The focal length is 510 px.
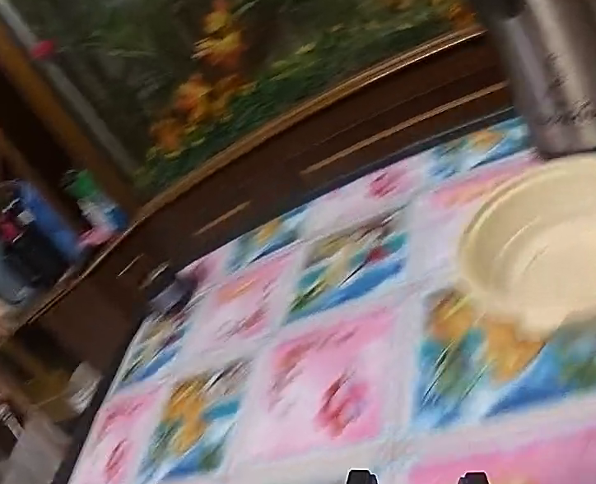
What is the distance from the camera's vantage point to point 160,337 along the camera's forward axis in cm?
65.1

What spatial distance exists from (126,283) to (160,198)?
0.324m

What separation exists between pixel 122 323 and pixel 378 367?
4.934 feet

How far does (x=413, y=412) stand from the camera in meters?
0.294

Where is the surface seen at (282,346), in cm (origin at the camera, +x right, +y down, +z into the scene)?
(-1.4, 9.1, 44.2)

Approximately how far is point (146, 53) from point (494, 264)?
4.375ft

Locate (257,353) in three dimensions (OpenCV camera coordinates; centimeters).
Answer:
(-3.9, 10.1, 45.7)

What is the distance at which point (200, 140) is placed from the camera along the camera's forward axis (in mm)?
1471

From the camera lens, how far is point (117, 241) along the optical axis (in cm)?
162.2

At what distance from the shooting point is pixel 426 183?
0.519m

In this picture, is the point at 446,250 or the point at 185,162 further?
the point at 185,162

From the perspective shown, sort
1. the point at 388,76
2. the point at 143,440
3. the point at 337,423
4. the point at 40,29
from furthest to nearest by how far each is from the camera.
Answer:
the point at 40,29 → the point at 388,76 → the point at 143,440 → the point at 337,423

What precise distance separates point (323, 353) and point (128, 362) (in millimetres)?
373

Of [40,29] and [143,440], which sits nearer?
[143,440]

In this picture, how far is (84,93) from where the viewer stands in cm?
148.8

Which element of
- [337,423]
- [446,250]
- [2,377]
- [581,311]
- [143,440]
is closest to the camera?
[581,311]

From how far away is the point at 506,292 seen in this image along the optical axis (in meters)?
0.312

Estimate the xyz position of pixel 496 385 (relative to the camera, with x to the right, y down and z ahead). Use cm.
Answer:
(11.6, 8.3, 27.0)

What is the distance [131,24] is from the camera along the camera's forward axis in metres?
1.326

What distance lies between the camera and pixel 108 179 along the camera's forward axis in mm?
1579

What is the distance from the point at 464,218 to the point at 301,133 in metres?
0.957

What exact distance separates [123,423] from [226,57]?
1.060m
